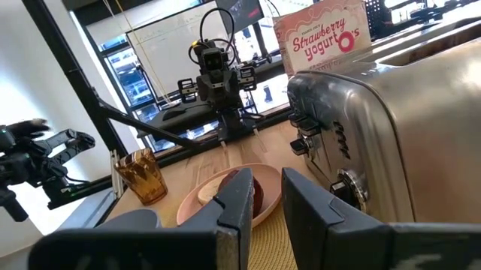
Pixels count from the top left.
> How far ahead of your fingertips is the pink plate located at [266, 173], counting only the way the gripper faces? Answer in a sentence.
The along-axis distance from the fingertips to the pink plate located at [266, 173] works out to 0.314 m.
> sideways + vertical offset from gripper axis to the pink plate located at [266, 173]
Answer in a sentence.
The in-plane displacement from the gripper axis to the pink plate located at [266, 173] amounts to 0.029 m right and 0.174 m down.
